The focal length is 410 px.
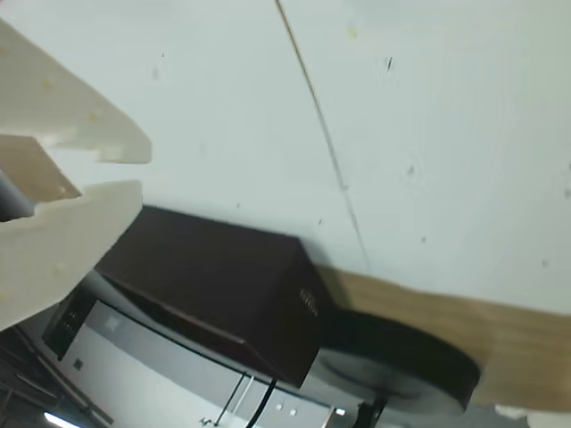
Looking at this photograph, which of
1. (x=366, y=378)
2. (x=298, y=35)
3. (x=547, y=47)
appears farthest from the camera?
(x=366, y=378)

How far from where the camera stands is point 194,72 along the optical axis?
155mm

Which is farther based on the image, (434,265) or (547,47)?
(434,265)

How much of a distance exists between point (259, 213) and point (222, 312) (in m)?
0.058

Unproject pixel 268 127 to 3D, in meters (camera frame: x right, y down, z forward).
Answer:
(-0.004, -0.030, 0.161)

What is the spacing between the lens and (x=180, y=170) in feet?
0.757

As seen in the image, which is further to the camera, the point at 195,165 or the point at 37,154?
the point at 37,154

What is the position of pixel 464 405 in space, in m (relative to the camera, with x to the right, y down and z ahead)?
(0.144, 0.157, 0.254)

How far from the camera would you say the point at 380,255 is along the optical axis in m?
0.199

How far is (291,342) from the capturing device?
0.227 m

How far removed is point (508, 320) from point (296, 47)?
18.3 cm

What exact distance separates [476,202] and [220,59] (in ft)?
0.357

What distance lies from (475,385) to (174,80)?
32.6 centimetres

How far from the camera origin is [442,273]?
0.608 ft

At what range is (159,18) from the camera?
0.138 m

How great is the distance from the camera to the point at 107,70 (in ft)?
0.602

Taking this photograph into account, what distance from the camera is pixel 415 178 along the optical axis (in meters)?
0.144

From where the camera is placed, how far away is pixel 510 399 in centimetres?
29.1

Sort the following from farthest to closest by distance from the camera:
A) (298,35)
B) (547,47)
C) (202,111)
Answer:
(202,111) → (298,35) → (547,47)

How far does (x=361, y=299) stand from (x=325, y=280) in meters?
0.027

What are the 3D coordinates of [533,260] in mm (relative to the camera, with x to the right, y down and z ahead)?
(110, 25, 144)

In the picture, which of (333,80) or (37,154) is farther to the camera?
(37,154)

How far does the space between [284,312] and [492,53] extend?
171mm
